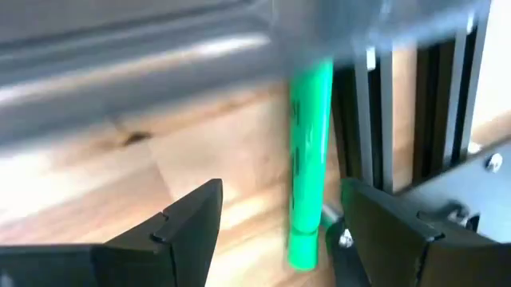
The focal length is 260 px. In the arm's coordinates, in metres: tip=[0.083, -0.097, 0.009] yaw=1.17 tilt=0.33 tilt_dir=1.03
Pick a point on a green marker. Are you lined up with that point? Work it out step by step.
Green marker: pixel (307, 159)
Where the gripper would land: (265, 161)
Error right in the image ≈ 0.015 m
Error up in the image ≈ 0.005 m
Image right, in the arm's axes = (cos(yaw), sin(yaw)) = (cos(1.17), sin(1.17)) = (0.390, 0.921)
Image up, in the arm's axes = (-sin(yaw), cos(yaw)) = (-0.921, 0.390)
Move = error right × image right + error up × image up = 0.015 × (0.390, 0.921) + 0.005 × (-0.921, 0.390) = (0.001, 0.016) m
Goal = tip + move = (0.083, -0.097) + (0.001, 0.016) = (0.084, -0.081) m
Length of the move = √(0.001² + 0.016²) = 0.016 m
Lined up (within 0.02 m)? 0.016 < 0.02, so yes
